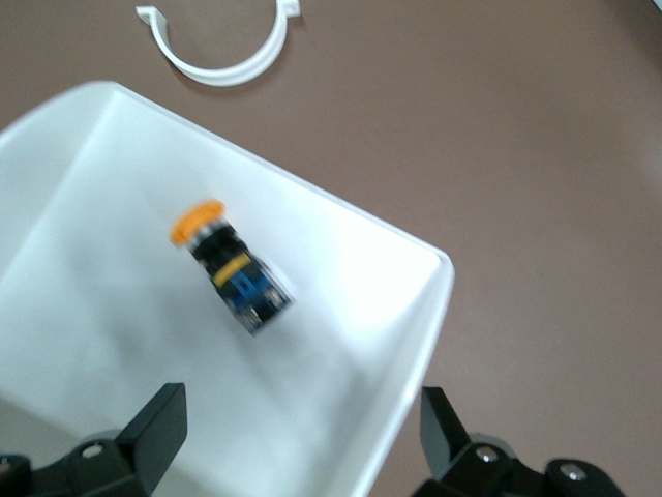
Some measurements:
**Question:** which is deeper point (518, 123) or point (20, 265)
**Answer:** point (518, 123)

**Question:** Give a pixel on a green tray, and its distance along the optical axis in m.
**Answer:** There isn't a green tray in this view.

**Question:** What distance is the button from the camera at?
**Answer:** 0.22 metres

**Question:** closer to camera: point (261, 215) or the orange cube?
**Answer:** I can't find the orange cube in this picture.

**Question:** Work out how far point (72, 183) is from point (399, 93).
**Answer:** 0.37 metres

